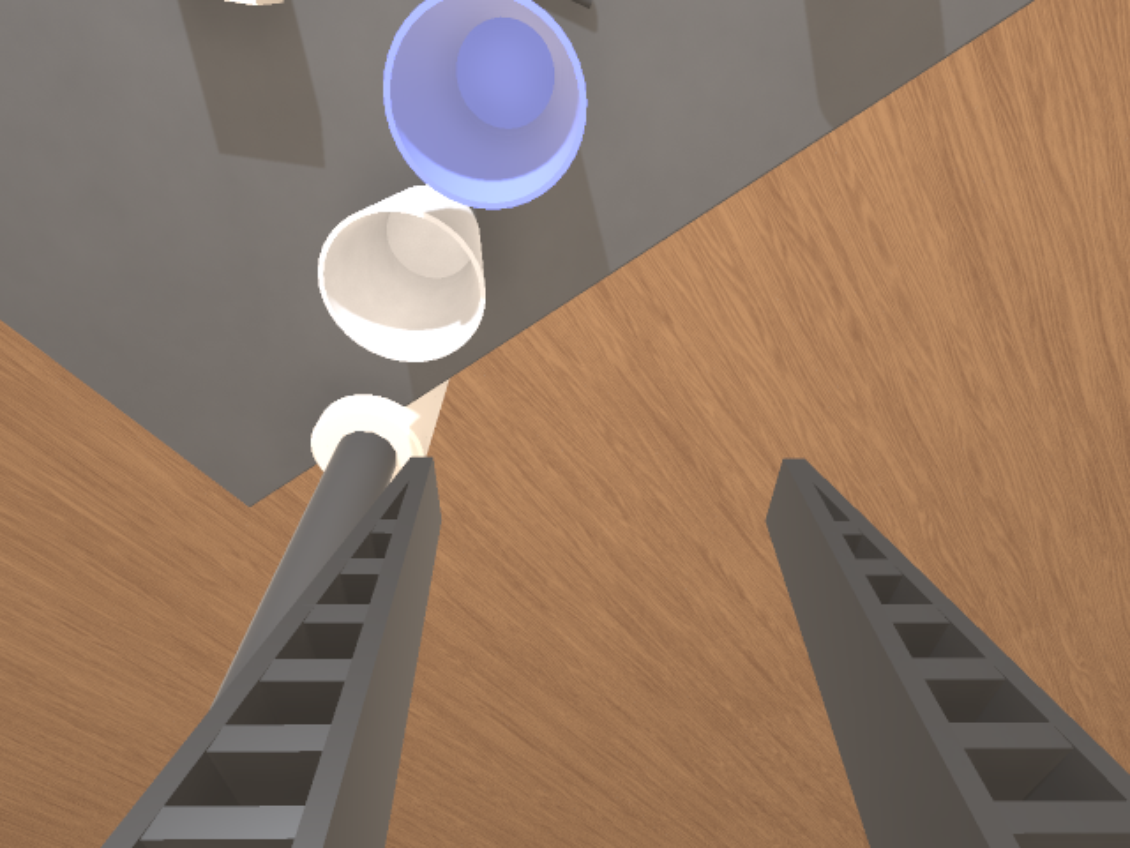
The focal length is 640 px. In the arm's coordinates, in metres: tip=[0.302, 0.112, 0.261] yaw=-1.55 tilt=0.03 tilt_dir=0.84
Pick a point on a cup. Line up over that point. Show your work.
Cup: pixel (484, 99)
Going straight down, the gripper lands at: (581, 125)
Offset right in the image ≈ -0.058 m
Offset up in the image ≈ 0.014 m
Image right, in the arm's axes = (cos(yaw), sin(yaw)) = (cos(-1.55), sin(-1.55)) = (0.021, -1.000)
Image up, in the arm's axes = (-sin(yaw), cos(yaw)) = (1.000, 0.021)
Move = offset right × image right + offset up × image up = -0.058 × (0.021, -1.000) + 0.014 × (1.000, 0.021) = (0.013, 0.058) m
Target = tip + move = (0.302, 0.112) + (0.013, 0.058) = (0.315, 0.170) m
Distance to move = √(0.013² + 0.058²) = 0.059 m
Lined up before moving (within 0.02 m)? 0.059 ≥ 0.02, so no
